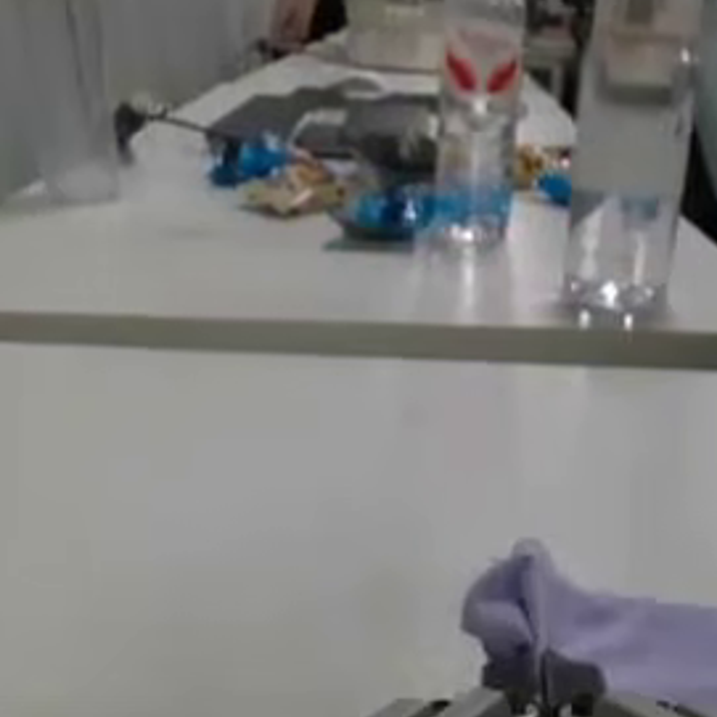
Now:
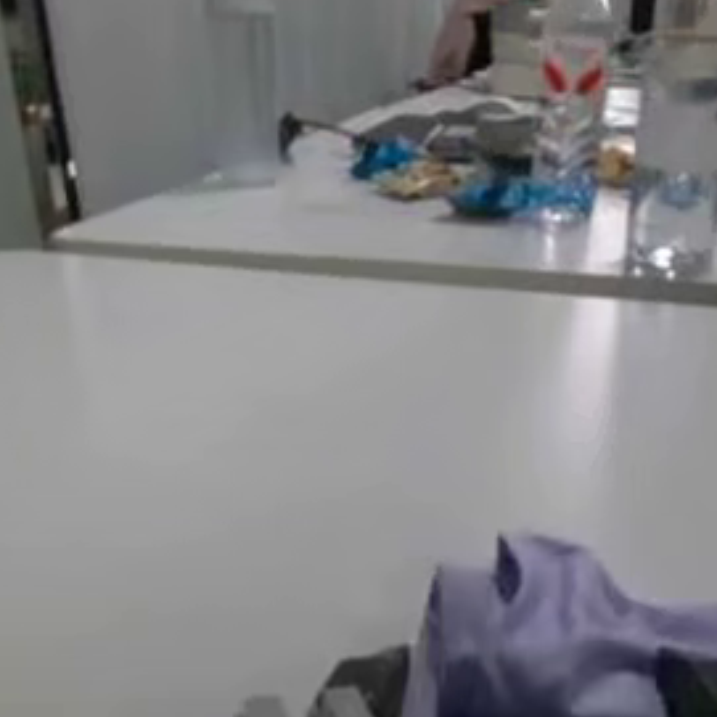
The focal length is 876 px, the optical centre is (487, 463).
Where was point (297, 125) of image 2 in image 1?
[137, 119]
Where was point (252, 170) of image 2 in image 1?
[86, 178]
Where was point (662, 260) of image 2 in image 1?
[611, 300]
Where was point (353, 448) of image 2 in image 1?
[297, 697]
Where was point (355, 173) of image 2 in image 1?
[216, 180]
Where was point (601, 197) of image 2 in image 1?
[515, 206]
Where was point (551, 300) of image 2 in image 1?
[498, 370]
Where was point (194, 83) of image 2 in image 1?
[2, 49]
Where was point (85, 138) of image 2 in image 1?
out of view
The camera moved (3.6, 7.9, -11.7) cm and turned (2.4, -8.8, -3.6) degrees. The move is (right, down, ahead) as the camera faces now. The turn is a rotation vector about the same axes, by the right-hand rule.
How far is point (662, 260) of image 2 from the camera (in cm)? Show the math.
Same point in image 1: (611, 300)
Lens distortion: small
Without the rotation = (611, 300) rotated by (-2.4, 8.8, 3.6) degrees = (760, 345)
Parallax in x = 760 - 662 = 98 px
Pixels from centre = 760 - 487 = 273 px
Depth = (focal length · move right - pixels from centre · move ahead) / parallax = (876 · 3.6 - 273 · (-11.7)) / 98 = (3153.6 - (-3194.1)) / 98 = 6347.7 / 98 = 64.8 cm
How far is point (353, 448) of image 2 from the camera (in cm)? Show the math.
Same point in image 1: (297, 697)
Lens distortion: small
Without the rotation = (297, 697) rotated by (-2.4, 8.8, 3.6) degrees = (418, 723)
Parallax in y = 723 - 448 = 275 px
Pixels from centre = 723 - 463 = 260 px
Depth = (focal length · move down - pixels from centre · move ahead) / parallax = (876 · 7.9 - 260 · (-11.7)) / 275 = (6920.4 - (-3042)) / 275 = 9962.4 / 275 = 36.2 cm
